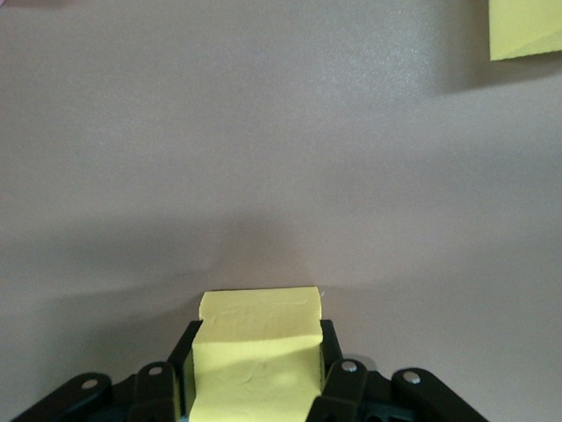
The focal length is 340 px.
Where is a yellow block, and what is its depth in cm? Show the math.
Location: (258, 338)
Endpoints: (193, 354), (320, 354)
Size in pixels = 320 - 193 = 127 px
Actual size ~ 4.8 cm
Depth = focal length * actual size / size in pixels = 340 * 4.8 / 127 = 12.9 cm
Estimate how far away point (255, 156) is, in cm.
17.7
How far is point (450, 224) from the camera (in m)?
0.18
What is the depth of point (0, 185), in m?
0.18
